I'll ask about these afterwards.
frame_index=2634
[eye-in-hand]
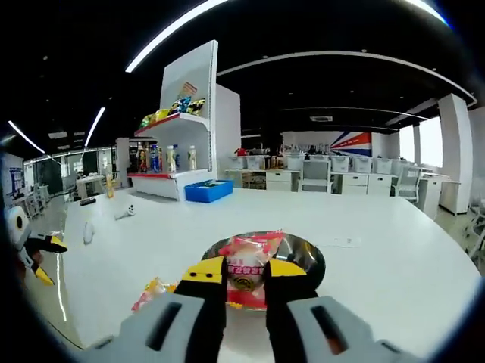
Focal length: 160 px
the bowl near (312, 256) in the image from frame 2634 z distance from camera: 0.8 ft.
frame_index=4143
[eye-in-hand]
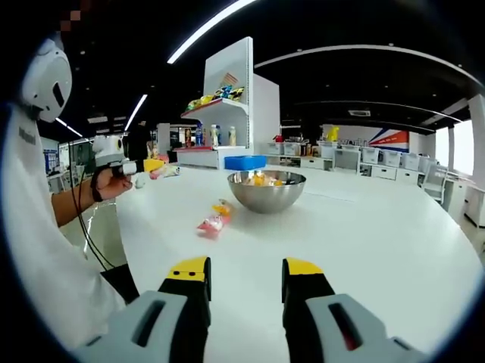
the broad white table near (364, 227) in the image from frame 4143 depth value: 0.9 ft.
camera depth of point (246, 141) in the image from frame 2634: 20.1 ft.
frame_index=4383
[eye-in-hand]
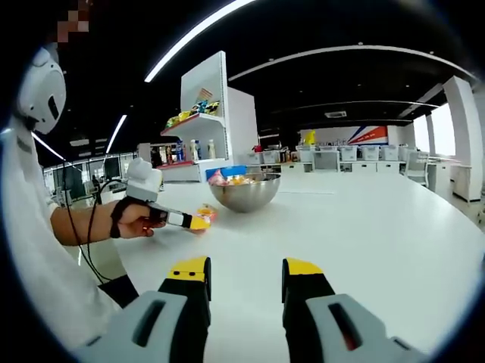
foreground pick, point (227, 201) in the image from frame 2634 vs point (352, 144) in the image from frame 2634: Point (227, 201) in the image from frame 2634.
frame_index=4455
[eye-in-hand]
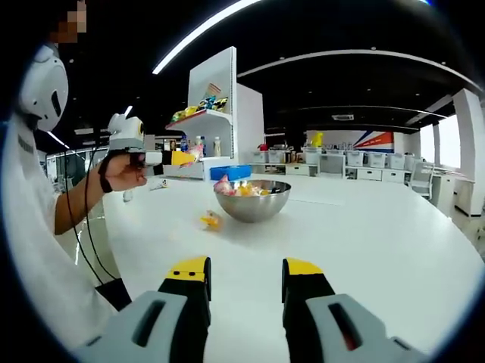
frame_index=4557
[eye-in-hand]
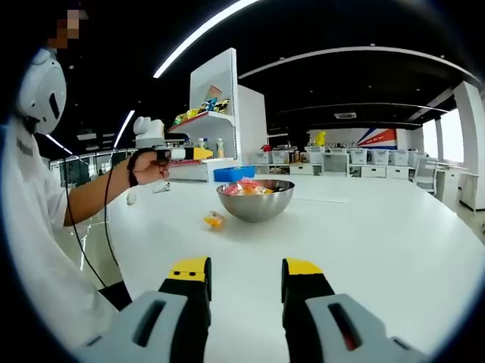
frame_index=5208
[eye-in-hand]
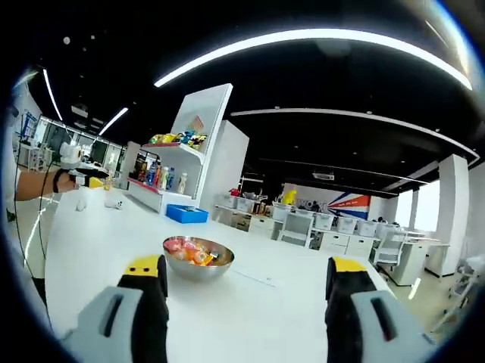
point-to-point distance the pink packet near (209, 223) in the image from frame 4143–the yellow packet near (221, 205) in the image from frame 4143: 0.3 ft.
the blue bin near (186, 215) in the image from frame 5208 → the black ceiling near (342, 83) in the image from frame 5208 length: 8.6 ft.
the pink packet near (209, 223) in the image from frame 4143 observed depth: 1.0 ft.
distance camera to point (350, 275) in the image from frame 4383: 0.5 ft.
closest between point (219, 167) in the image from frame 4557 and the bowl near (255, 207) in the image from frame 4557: The bowl near (255, 207) in the image from frame 4557.
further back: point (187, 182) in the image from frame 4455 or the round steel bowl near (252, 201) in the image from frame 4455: Point (187, 182) in the image from frame 4455.
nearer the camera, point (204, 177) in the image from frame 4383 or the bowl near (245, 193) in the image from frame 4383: The bowl near (245, 193) in the image from frame 4383.
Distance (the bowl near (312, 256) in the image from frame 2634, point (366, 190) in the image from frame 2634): 7.3 ft.
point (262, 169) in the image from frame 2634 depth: 8.4 ft.
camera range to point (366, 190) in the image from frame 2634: 6.0 ft.
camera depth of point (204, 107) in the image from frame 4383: 4.0 ft.
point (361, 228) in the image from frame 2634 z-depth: 1.5 ft.
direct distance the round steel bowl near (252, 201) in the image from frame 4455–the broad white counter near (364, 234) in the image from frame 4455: 0.9 ft.
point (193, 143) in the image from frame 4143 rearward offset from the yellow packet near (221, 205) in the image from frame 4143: 3.7 ft.
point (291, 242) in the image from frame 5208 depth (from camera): 7.3 ft.
